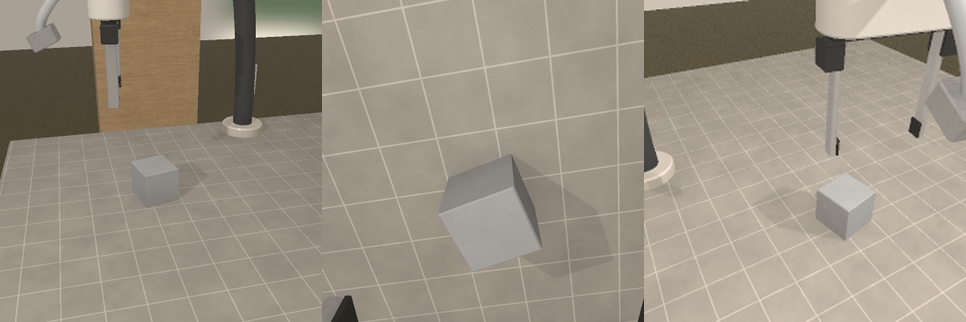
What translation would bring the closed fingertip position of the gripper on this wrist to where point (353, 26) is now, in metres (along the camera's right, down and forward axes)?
(-0.097, -0.145, 0.129)

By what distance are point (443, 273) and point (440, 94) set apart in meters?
0.183

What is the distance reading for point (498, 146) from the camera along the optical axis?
0.874ft

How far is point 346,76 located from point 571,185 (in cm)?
20.4

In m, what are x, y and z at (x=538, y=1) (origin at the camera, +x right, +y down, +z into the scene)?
(0.038, -0.111, 0.220)

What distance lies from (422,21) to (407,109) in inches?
2.61

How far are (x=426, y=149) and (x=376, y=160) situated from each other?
0.046 m

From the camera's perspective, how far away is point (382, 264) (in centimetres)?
32.5

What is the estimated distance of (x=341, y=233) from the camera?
310 millimetres

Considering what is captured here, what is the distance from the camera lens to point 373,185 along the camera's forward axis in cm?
28.7

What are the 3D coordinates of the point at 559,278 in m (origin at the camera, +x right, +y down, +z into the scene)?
(0.078, 0.120, 0.324)

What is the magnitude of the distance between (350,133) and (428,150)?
0.064 m

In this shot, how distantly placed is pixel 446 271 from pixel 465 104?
0.175m

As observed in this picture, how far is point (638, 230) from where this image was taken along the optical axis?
0.970 ft

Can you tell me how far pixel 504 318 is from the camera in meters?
0.351

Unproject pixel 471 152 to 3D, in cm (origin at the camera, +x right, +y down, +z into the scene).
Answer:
(-1.0, -0.8, 26.9)

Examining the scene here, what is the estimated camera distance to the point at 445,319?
0.355 metres

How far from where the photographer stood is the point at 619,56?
23.2cm

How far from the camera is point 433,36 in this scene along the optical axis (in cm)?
23.3
